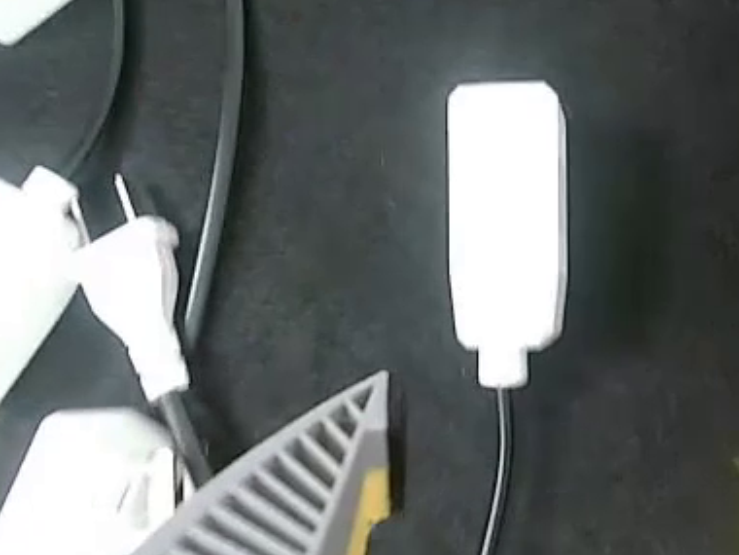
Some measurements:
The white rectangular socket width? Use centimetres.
It measures about 2.2 centimetres.
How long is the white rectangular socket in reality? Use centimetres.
Probably 5.8 centimetres.
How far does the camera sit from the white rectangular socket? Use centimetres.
Looks like 16.7 centimetres.
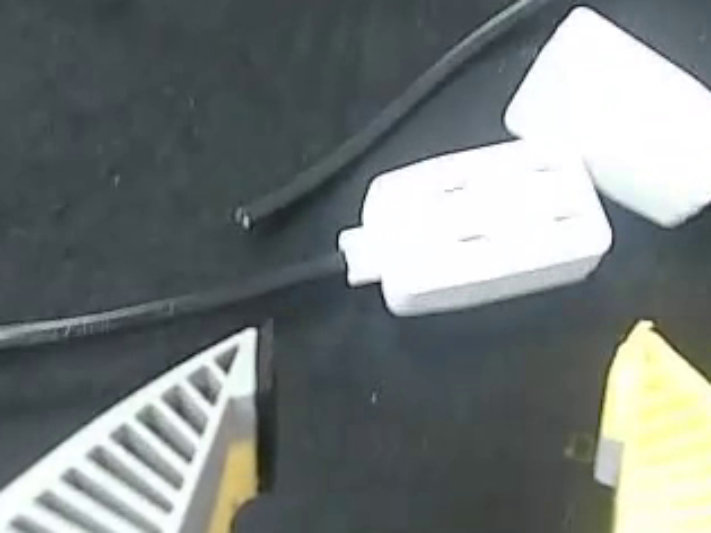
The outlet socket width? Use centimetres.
It measures about 3.4 centimetres.
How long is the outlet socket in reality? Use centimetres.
Probably 5.6 centimetres.
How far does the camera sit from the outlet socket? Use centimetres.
Looks like 21.1 centimetres.
